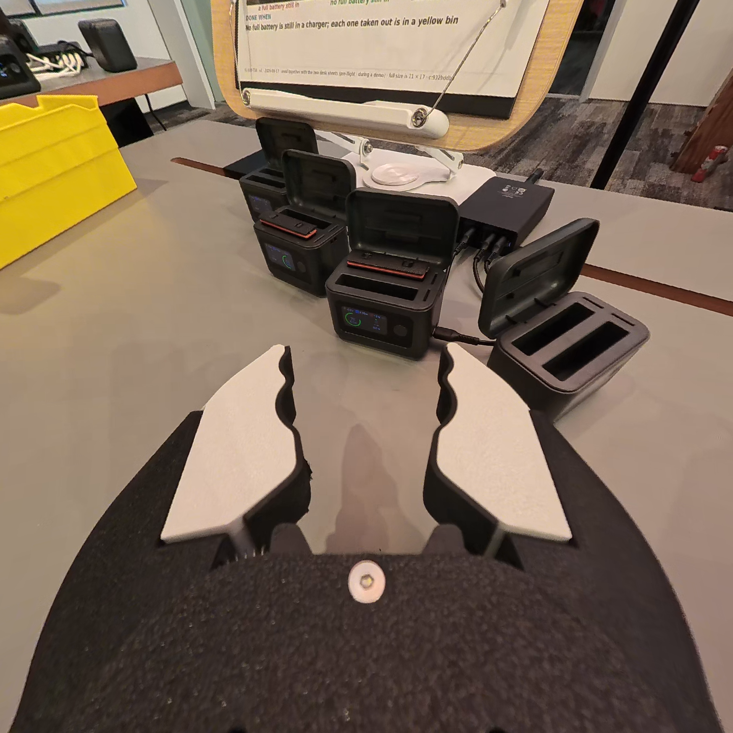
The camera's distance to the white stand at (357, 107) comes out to 247 millimetres.
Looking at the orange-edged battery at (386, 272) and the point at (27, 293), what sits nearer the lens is the orange-edged battery at (386, 272).
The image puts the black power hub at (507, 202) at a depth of 304 millimetres.
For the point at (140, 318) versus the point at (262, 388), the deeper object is the point at (140, 318).
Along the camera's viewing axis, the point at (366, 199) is 204 millimetres out.
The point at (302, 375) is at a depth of 225 millimetres.
